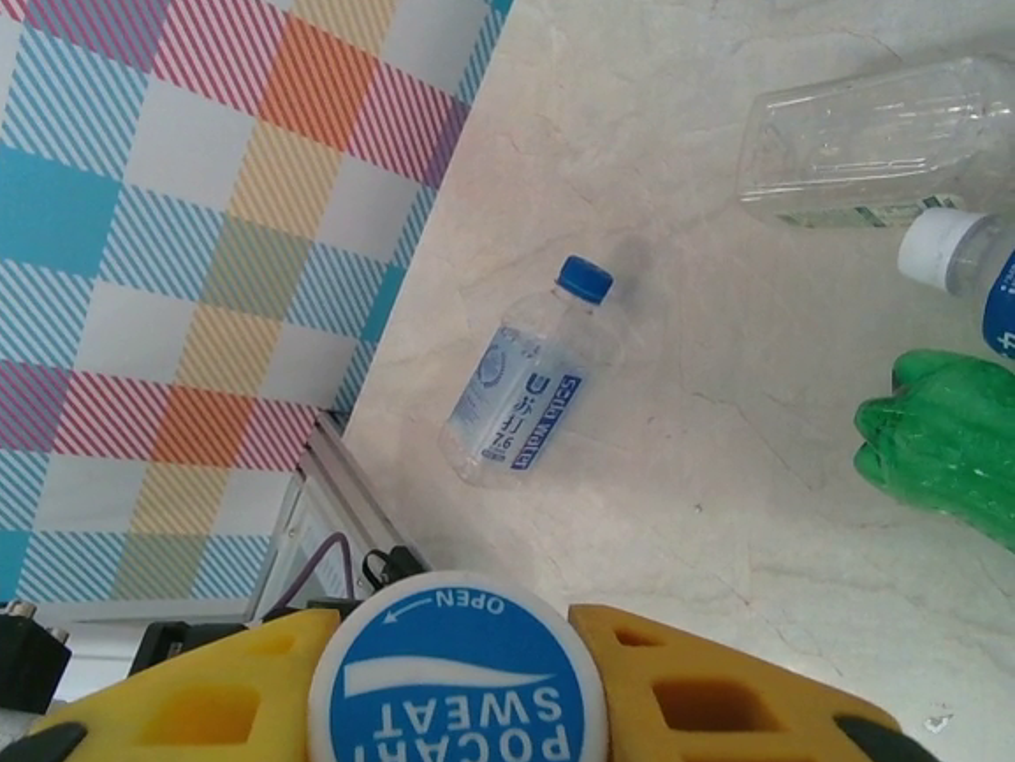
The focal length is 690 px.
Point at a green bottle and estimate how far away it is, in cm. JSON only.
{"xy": [938, 449], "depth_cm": 24.7}
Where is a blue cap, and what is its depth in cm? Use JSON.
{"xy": [579, 277], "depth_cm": 42.3}
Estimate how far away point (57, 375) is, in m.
0.60
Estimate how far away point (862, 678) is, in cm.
30.2
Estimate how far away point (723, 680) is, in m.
0.07
